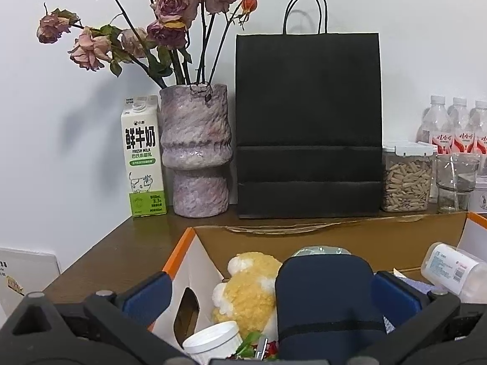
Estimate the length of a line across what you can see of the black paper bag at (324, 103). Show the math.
True span ≈ 24.9 cm
Opposite edges: (235, 105), (381, 103)
Span in the image = √((381 − 235)² + (105 − 103)²) = 146 px
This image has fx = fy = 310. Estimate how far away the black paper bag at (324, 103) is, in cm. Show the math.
Distance = focal length × true span ÷ span in the image = 310 × 24.9 ÷ 146 = 52.9 cm
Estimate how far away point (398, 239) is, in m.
0.33
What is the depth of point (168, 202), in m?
0.62
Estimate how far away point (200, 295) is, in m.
0.26
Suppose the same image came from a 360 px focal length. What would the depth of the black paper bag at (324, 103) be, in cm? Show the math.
Distance = focal length × true span ÷ span in the image = 360 × 24.9 ÷ 146 = 61.4 cm
